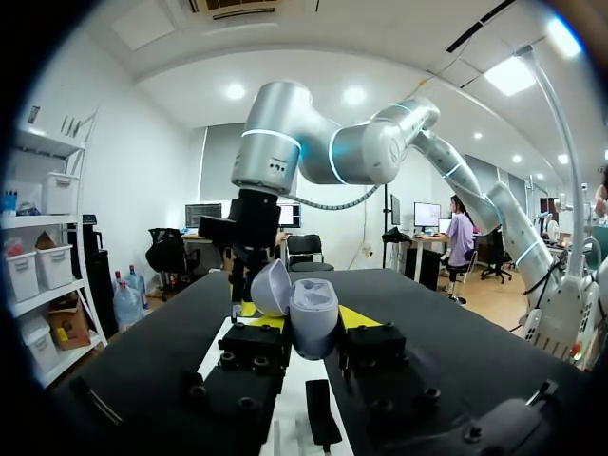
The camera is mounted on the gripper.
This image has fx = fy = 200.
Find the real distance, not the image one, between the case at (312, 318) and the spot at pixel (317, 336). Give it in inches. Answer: 0.5 inches
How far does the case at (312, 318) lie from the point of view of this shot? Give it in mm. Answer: 93 millimetres
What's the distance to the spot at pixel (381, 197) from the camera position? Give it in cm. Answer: 297.3 centimetres
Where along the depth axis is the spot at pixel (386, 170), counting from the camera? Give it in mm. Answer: 261 millimetres
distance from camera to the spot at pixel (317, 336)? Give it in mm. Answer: 94 millimetres
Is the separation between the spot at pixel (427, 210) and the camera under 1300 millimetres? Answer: nope
